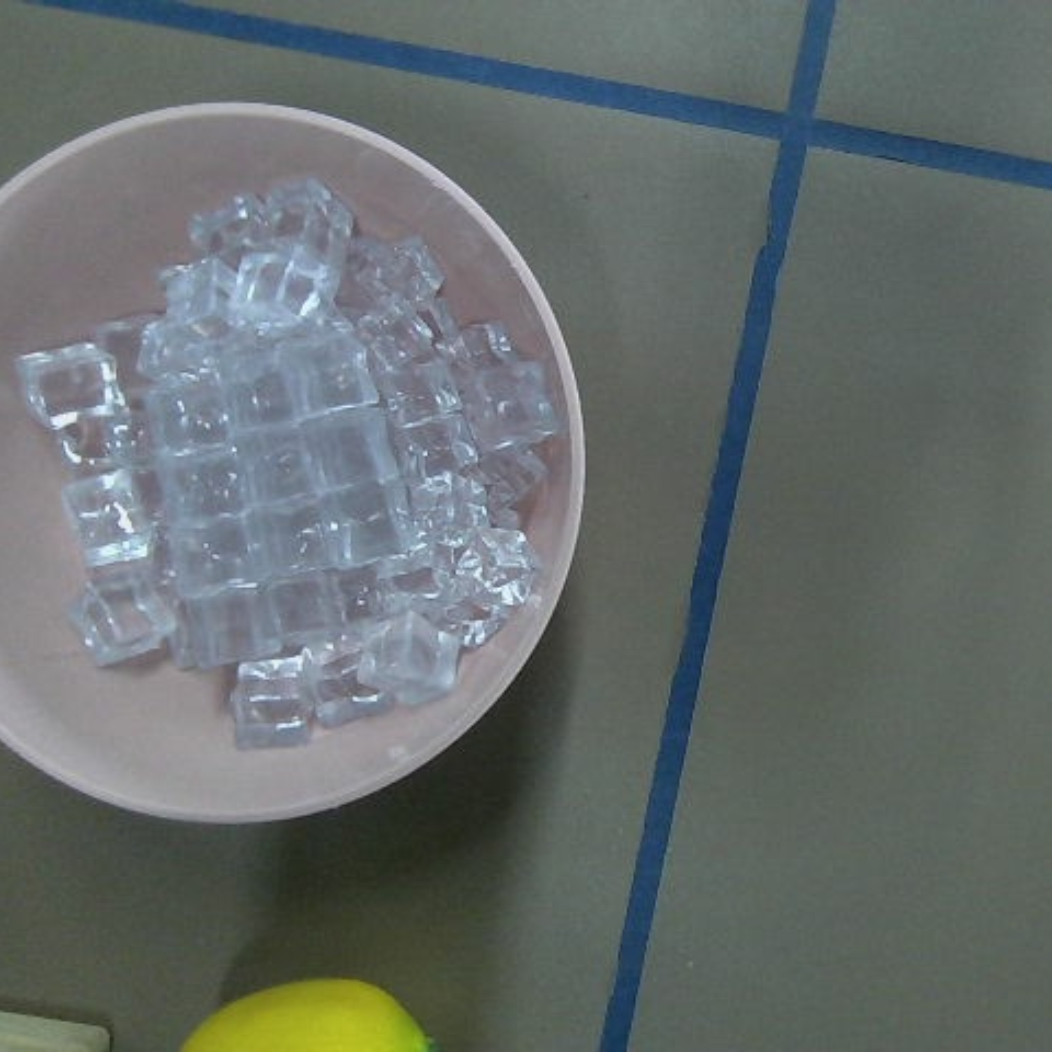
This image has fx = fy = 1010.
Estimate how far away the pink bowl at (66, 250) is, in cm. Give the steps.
Actual size ≈ 19.9 cm
Edge pixels: (270, 106), (270, 818)
Size in the image = 818 - 106 = 712 px
Distance = focal length * actual size / size in the image = 1010 * 19.9 / 712 = 28.2 cm
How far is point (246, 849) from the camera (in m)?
0.381
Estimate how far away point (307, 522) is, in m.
0.322
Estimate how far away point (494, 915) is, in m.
0.379
